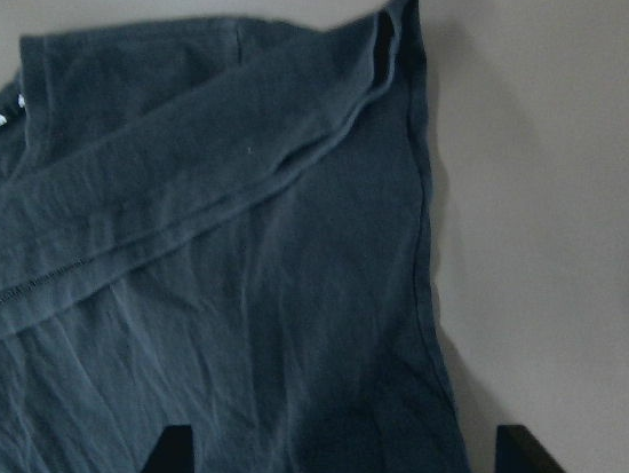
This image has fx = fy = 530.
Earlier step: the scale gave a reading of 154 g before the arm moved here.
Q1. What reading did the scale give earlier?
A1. The scale gave a reading of 154 g.

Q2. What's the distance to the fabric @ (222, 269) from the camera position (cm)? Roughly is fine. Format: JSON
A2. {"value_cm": 26}

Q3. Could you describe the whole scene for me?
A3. A dark blue-grey piece of cloth, possibly a garment, lies partly folded and wrinkled on a plain, pale surface. It fills the left and middle of the view, while the right side is mostly bare. Two dark tips, likely the gripper's, show at the bottom edge.

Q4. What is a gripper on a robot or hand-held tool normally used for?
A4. It is normally used for grasping and holding things.

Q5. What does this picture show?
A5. It shows a dark bluish cloth item with a folded-over edge lying on a light, plain surface.

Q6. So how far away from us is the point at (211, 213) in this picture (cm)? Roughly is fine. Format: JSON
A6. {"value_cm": 27}

